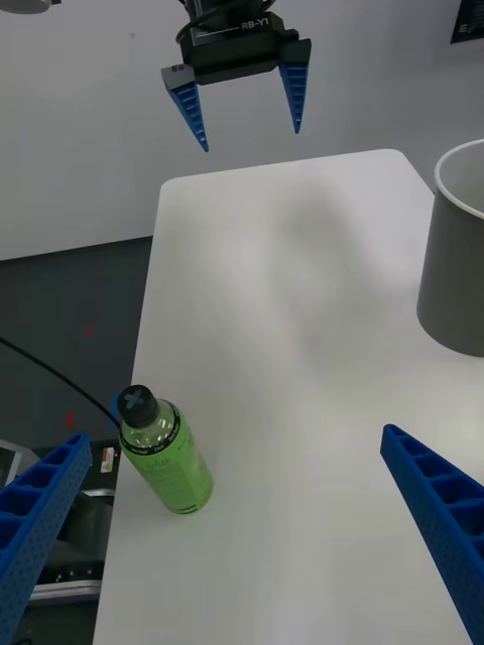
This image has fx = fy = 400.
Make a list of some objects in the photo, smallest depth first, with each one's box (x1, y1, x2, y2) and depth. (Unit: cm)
- green bottle: [117, 385, 213, 514], 34.1 cm
- gray bucket: [417, 139, 484, 357], 51.0 cm

